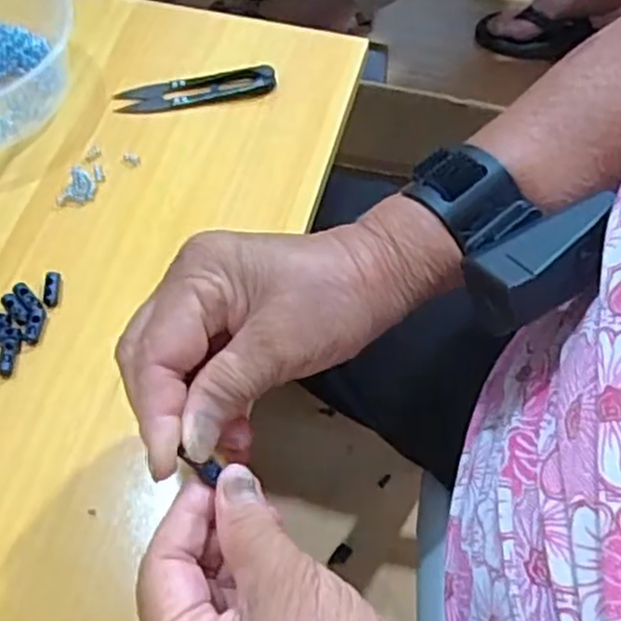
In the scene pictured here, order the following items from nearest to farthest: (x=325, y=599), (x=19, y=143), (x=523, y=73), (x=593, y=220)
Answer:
(x=325, y=599), (x=593, y=220), (x=19, y=143), (x=523, y=73)

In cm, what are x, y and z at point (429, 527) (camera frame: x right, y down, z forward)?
(7.5, 13.7, 46.6)

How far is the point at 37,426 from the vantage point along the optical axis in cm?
37.1

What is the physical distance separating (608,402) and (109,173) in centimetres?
32.8

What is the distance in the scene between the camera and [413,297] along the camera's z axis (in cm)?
30.5

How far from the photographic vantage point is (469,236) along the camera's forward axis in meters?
0.304

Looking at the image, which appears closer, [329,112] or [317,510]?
[329,112]

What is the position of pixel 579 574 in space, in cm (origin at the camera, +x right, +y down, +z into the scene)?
(8.8, 8.6, 24.0)

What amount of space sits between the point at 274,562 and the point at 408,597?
0.594 metres

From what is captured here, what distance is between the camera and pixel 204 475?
0.290 m

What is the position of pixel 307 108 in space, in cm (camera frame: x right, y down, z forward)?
(-0.2, -13.1, 48.0)

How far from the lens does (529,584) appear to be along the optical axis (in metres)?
0.268

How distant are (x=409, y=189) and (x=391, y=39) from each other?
40.90 inches

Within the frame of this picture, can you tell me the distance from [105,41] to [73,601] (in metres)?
0.362

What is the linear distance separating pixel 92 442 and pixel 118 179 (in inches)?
6.56

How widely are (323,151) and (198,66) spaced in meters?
0.109

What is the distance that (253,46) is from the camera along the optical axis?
0.499 metres

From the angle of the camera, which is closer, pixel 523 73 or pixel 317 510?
pixel 317 510

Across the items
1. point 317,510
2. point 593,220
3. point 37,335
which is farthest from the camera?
point 317,510

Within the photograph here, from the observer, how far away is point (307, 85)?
486 mm

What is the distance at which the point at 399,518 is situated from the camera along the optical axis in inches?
32.62

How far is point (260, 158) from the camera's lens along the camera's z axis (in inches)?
18.21

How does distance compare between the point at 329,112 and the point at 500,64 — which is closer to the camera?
the point at 329,112
